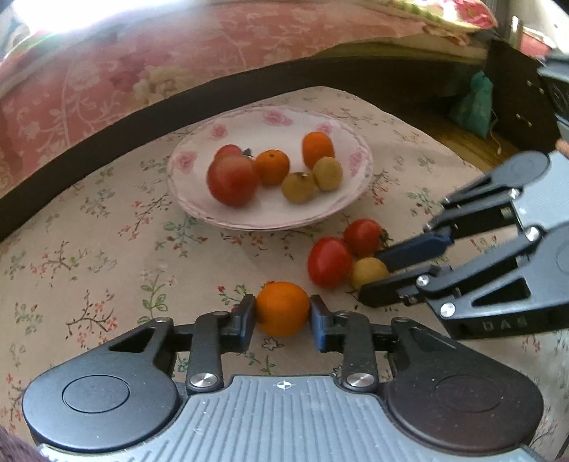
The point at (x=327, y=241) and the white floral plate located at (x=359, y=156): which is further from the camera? the white floral plate located at (x=359, y=156)
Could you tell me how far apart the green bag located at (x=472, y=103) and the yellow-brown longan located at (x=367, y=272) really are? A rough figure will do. approximately 118 cm
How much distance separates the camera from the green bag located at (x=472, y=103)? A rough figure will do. approximately 82 cm
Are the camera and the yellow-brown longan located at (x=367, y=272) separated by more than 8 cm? yes
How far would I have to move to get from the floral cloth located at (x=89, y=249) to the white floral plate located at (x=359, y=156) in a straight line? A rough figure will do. approximately 26 cm
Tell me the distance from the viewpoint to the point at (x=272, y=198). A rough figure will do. approximately 22 cm
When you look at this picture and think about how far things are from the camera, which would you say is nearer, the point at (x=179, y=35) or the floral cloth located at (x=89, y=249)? the floral cloth located at (x=89, y=249)
